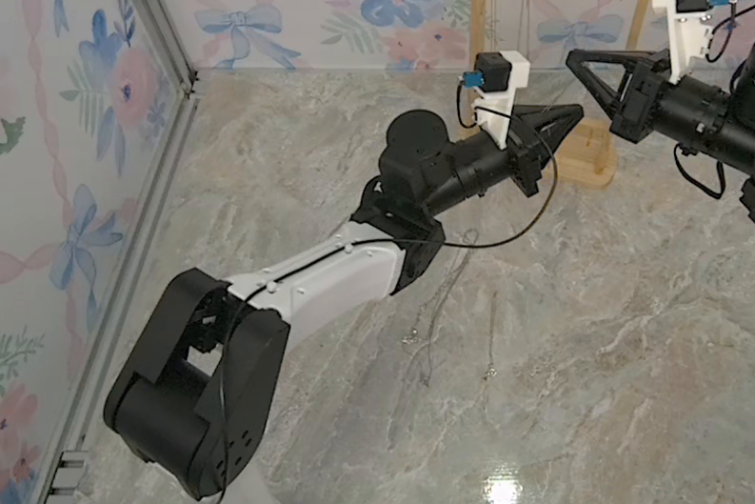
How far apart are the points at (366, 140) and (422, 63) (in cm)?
19.7
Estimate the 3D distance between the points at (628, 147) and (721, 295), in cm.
27.8
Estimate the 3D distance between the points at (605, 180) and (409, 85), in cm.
37.5
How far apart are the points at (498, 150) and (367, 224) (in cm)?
15.4
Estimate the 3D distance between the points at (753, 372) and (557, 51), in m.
0.605
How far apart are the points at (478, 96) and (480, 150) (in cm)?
6.3
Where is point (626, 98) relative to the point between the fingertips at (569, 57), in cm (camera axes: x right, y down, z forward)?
4.6, 4.2, -4.2
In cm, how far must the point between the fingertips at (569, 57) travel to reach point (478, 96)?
9.5
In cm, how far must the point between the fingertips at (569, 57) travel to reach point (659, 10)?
10.3
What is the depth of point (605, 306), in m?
0.965
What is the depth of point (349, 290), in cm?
59.1
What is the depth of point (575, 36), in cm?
121.7
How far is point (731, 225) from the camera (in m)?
1.048
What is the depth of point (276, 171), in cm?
110.3
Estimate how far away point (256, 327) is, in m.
0.475
